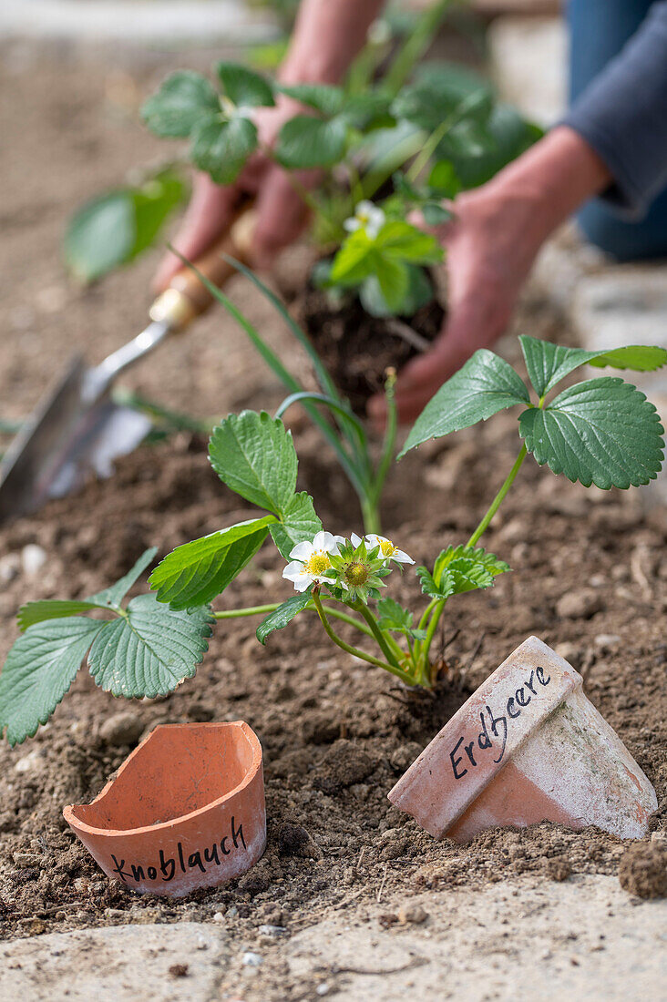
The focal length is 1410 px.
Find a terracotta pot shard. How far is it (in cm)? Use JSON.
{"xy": [528, 759], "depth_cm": 51.7}
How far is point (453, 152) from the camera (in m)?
0.697
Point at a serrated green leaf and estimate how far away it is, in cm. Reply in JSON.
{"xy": [597, 434], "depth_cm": 51.9}
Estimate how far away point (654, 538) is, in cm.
69.6
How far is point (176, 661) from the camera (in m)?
0.516
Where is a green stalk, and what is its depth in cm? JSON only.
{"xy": [471, 542], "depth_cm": 53.3}
